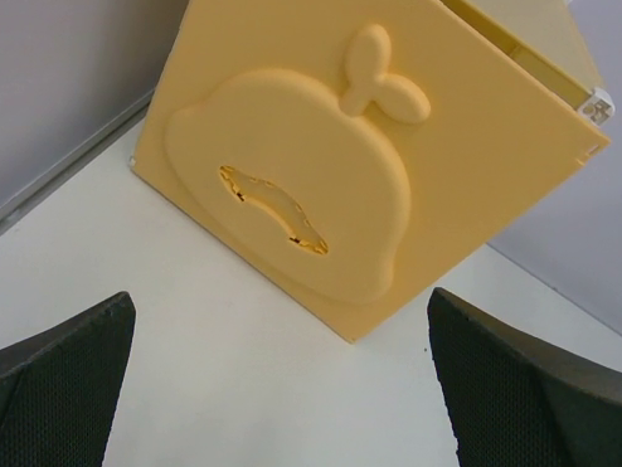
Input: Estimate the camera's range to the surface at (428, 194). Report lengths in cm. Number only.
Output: 46.0
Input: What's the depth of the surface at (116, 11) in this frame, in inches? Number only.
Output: 19.8
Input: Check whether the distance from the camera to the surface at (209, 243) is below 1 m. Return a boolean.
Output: true
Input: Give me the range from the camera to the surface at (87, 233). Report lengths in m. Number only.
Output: 0.512
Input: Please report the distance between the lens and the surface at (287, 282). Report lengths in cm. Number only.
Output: 59.0
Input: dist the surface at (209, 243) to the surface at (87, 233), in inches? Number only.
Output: 5.5
